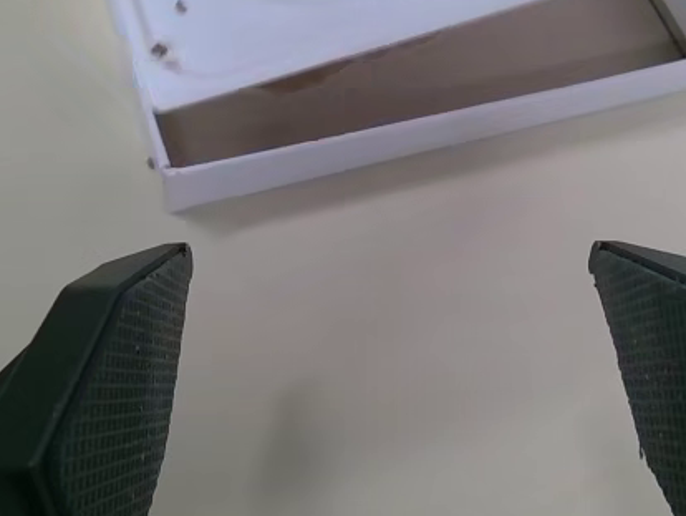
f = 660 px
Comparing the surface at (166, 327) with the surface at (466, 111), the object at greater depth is the surface at (466, 111).
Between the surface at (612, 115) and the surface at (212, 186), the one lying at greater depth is the surface at (612, 115).
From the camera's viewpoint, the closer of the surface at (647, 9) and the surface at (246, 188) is the surface at (246, 188).
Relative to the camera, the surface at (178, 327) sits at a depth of 10 centimetres.
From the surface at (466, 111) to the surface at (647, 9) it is 10 centimetres.
